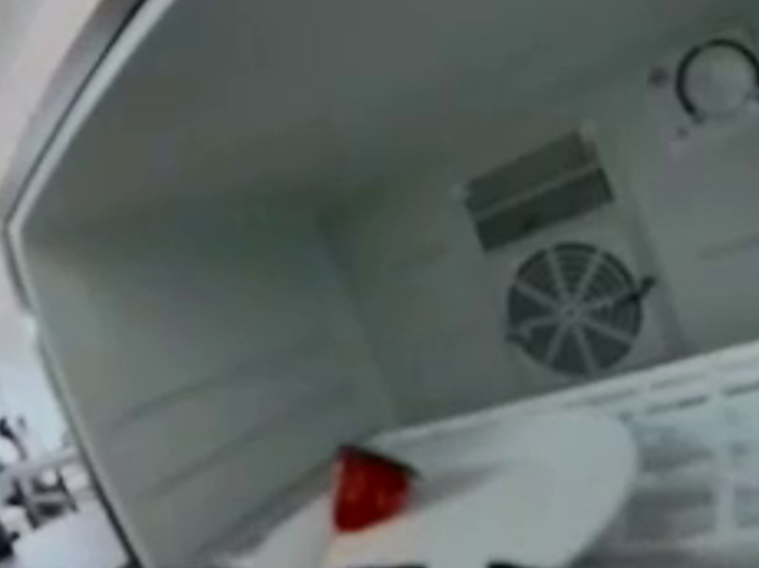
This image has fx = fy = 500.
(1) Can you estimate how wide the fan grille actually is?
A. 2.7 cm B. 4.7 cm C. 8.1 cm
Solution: C.
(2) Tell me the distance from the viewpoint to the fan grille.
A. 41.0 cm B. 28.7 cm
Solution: B.
